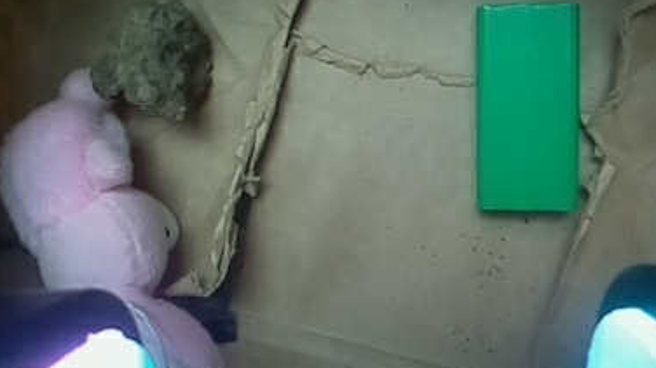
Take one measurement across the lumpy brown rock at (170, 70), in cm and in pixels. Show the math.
True size ≈ 3.1 cm
Edge pixels: (114, 28), (201, 93)
Apparent size = √((201 − 114)² + (93 − 28)²) = 109 px
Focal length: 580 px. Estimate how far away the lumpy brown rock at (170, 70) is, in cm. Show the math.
Distance = focal length × true size / apparent size = 580 × 3.1 / 109 = 16.5 cm
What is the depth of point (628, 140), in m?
0.169
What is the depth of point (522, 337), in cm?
16.8
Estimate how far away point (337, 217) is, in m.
0.177
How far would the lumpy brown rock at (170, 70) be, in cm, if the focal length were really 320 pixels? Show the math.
Distance = focal length × true size / apparent size = 320 × 3.1 / 109 = 9.1 cm
